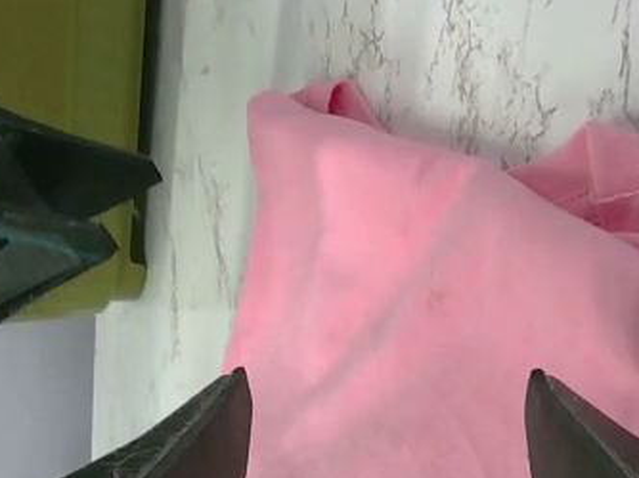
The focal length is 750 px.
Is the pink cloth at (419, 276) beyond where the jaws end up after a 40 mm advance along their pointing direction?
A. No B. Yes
B
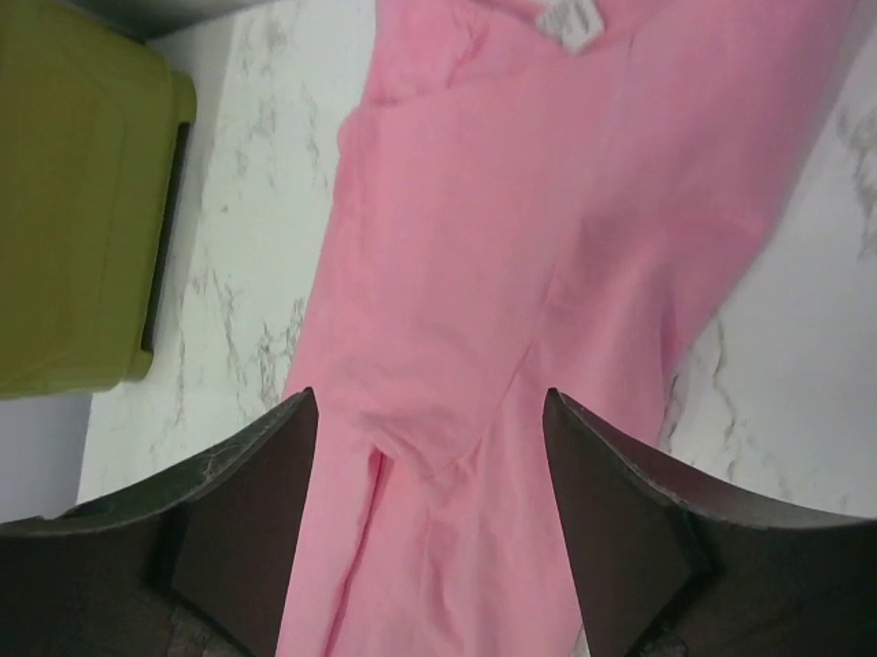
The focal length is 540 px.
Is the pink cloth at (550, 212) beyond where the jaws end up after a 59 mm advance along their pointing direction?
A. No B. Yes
B
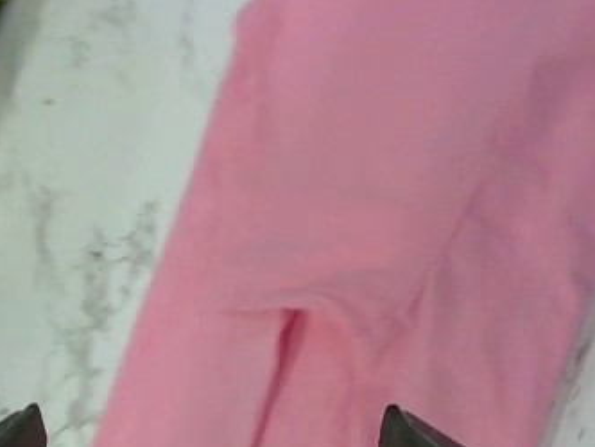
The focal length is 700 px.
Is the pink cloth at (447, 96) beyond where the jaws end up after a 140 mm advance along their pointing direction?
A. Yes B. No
A
